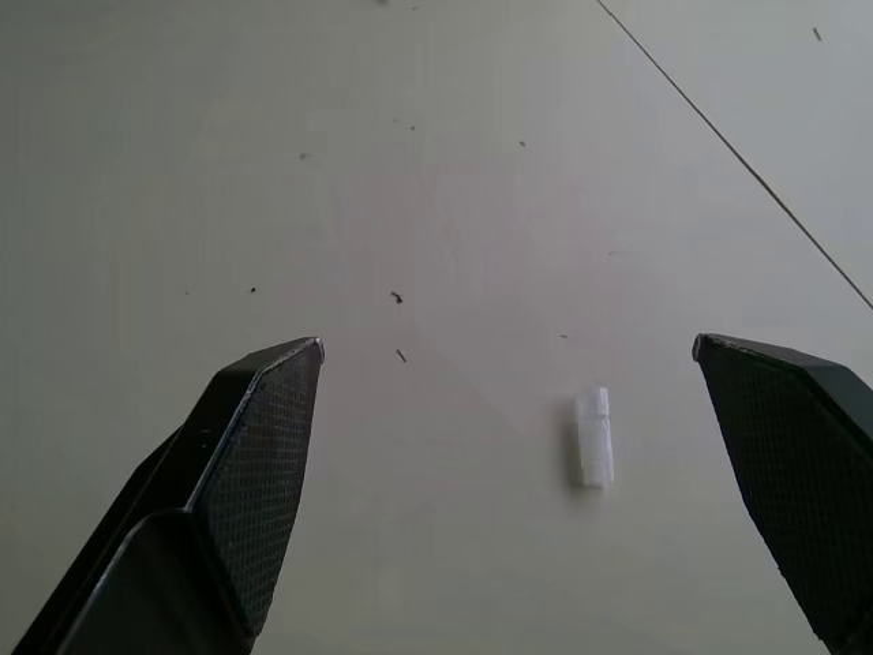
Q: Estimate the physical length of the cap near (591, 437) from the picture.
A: Probably 32 mm.
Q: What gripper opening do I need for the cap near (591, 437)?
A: Just about 10 mm.
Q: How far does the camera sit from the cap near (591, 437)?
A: 173 mm, roughly.
